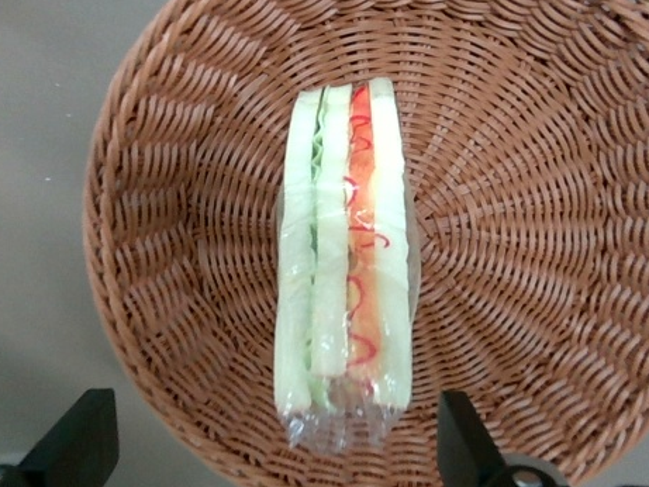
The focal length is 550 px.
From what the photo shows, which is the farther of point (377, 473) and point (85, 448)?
point (377, 473)

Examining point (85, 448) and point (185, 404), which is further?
point (185, 404)

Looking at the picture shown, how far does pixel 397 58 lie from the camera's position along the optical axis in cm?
26.7

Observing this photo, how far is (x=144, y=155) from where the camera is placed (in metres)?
0.261

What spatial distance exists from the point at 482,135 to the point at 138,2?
192 mm

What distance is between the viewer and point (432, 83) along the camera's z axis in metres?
0.269

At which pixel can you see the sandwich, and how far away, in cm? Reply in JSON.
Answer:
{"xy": [344, 251], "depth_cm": 20.6}

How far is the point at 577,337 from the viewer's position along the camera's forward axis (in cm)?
29.4

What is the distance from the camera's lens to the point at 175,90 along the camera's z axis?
253 mm

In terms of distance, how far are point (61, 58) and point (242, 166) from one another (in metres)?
0.117

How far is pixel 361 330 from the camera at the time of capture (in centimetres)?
19.3

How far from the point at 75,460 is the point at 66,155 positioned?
222mm

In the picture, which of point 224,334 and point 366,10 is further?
point 224,334

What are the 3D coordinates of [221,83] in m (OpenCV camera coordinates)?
(-0.052, -0.080, 0.271)

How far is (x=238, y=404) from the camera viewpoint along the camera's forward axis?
11.68 inches

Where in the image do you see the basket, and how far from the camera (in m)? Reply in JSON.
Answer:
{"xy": [556, 162], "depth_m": 0.275}

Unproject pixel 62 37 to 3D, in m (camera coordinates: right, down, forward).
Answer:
(-0.141, -0.111, 0.289)

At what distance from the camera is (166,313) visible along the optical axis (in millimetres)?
286

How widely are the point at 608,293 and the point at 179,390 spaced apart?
0.226 meters
